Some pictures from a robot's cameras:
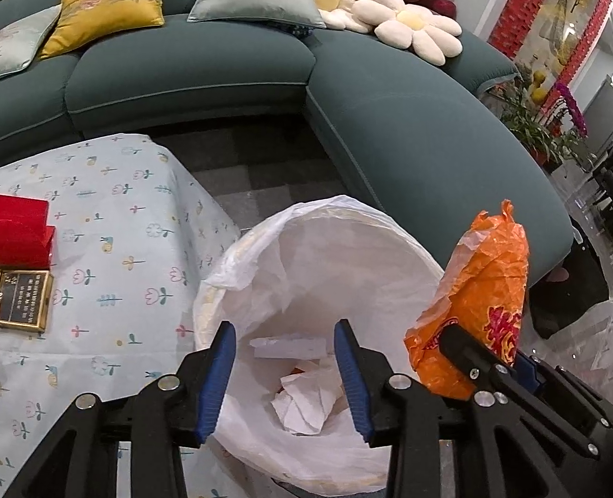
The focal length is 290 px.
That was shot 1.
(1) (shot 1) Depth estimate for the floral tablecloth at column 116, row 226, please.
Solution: Roughly 23.9 cm.
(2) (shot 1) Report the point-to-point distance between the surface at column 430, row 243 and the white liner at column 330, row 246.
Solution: Roughly 24.5 cm.
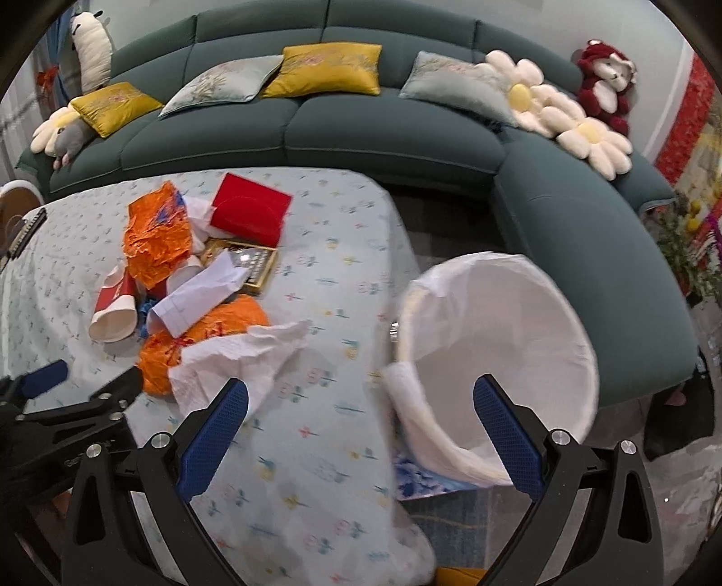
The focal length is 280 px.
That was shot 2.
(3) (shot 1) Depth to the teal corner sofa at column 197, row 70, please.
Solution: Roughly 60.0 cm.
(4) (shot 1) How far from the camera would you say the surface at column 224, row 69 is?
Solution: Roughly 62.7 cm.
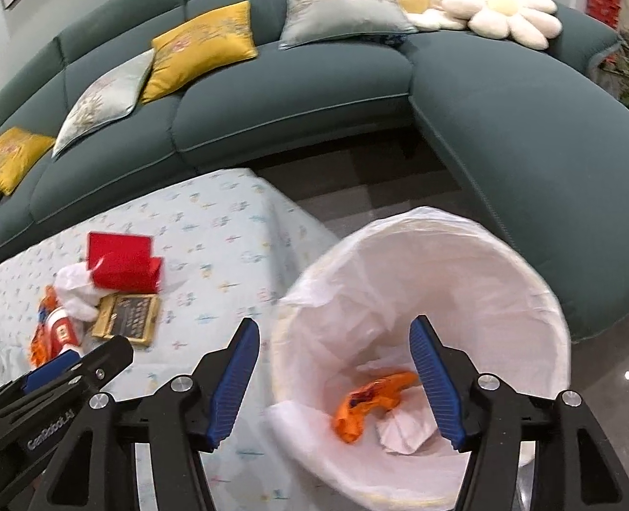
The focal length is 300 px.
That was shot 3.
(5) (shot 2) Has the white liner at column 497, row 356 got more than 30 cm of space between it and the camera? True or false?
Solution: True.
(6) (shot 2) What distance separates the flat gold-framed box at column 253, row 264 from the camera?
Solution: Roughly 29.0 cm.
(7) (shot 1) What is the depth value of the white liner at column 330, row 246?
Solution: Roughly 30.6 cm.
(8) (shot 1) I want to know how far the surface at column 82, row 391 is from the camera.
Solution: Roughly 15.7 cm.
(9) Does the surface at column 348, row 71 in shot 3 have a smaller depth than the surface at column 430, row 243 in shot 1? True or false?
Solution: False.
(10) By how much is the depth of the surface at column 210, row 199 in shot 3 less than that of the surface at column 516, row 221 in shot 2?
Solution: 24.9 cm.
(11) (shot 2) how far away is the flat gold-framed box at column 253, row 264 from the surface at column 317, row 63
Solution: Roughly 94.3 cm.
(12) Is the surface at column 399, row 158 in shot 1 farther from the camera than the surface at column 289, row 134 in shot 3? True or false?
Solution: False.
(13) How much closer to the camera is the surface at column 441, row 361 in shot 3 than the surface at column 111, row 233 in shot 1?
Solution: 14.8 cm.
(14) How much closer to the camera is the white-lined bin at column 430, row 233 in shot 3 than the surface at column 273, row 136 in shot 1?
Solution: 77.1 cm.
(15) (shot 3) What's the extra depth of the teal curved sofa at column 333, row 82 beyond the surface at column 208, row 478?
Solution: Roughly 51.4 cm.
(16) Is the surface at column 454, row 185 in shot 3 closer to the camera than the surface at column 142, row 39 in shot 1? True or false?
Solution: False.
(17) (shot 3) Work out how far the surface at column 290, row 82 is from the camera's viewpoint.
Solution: Roughly 71.4 cm.
